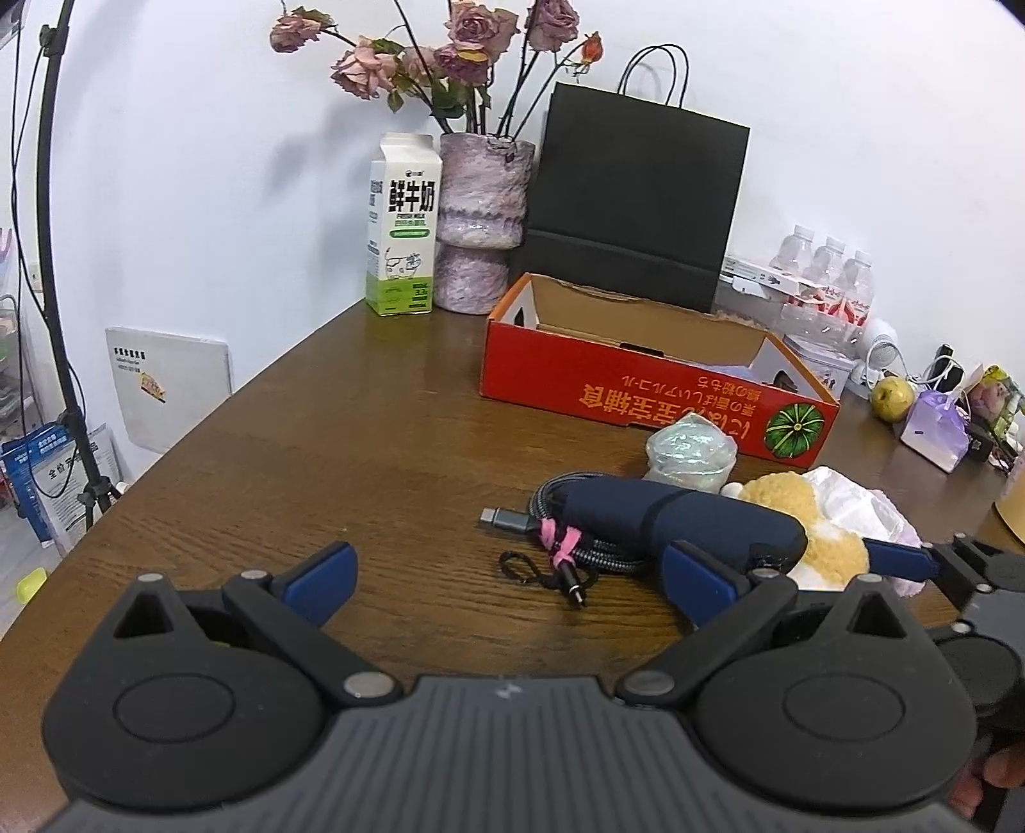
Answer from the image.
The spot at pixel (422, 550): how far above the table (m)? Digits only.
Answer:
0.000
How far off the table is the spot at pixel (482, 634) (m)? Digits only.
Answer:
0.000
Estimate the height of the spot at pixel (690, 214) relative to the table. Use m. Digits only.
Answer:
0.189
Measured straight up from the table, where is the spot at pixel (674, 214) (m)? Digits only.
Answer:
0.183
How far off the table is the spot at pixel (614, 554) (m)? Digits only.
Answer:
0.019
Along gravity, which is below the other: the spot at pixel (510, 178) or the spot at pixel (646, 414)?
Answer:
spot at pixel (646, 414)
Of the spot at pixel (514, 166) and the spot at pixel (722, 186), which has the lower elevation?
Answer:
spot at pixel (514, 166)
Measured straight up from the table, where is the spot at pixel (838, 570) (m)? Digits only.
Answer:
0.053
